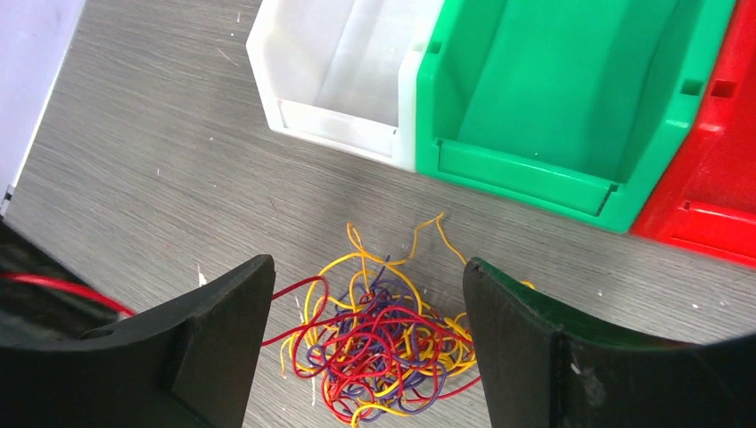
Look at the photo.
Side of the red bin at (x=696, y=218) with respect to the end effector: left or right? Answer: right
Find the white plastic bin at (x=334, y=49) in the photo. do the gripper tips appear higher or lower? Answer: lower
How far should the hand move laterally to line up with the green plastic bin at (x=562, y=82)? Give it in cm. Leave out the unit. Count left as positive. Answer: -12.5
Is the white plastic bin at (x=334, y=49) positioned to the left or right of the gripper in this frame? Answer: left
